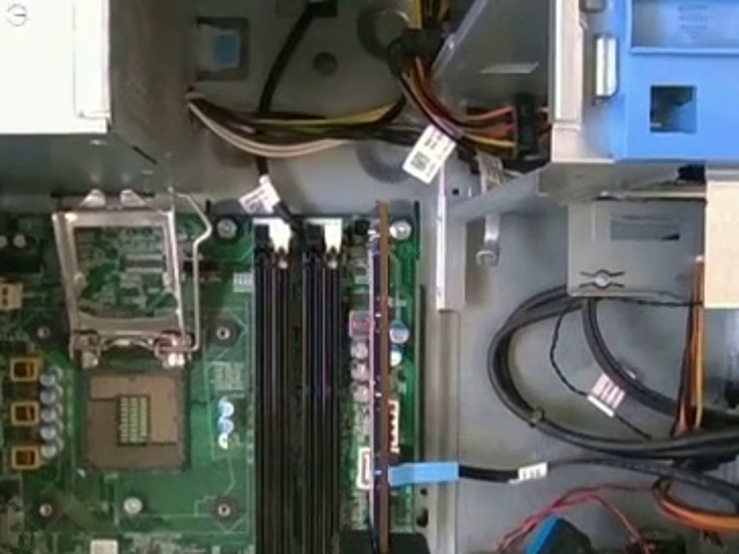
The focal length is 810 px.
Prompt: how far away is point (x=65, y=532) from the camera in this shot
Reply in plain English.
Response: Roughly 0.329 meters.

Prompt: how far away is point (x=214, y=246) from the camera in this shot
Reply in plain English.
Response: Roughly 0.333 meters.

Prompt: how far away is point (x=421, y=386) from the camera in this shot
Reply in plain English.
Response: Roughly 0.350 meters.

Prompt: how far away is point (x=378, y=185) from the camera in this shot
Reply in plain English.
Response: Roughly 0.348 meters.

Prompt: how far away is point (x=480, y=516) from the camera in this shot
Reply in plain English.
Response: Roughly 0.358 meters.

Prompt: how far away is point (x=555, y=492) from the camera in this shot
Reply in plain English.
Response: Roughly 0.358 meters.

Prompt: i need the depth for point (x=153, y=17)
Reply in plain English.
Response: About 0.247 meters.

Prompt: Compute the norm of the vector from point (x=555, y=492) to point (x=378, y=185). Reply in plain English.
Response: I get 0.157 meters.

